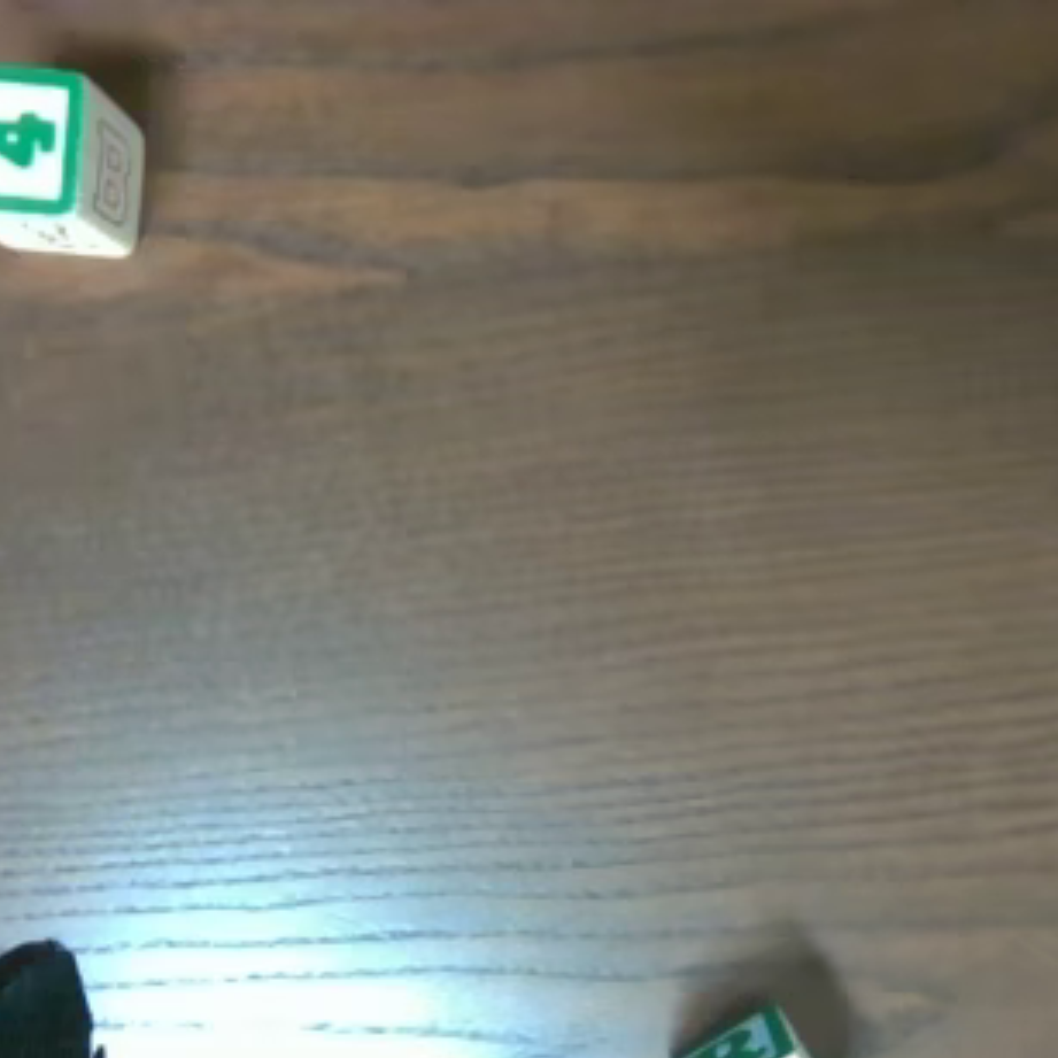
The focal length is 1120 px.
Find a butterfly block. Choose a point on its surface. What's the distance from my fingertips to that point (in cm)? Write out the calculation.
Where the fingertips would meet: at (614, 1026), depth: about 9.5 cm
Butterfly block: at (32, 139), depth: about 22.1 cm
Forward = object depth - fingertip depth = 22.1 - 9.5 = 12.6 cm
Right of the fingertips: about -11.6 cm
Down from the fingertips: about -13.0 cm
Total distance = sqrt(forward^2 + right^2 + down^2) = sqrt(12.6^2 + (-11.6)^2 + (-13.0)^2) = 21.5 cm
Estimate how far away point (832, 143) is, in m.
0.256
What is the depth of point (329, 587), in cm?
25.8
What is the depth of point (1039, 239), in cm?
25.8
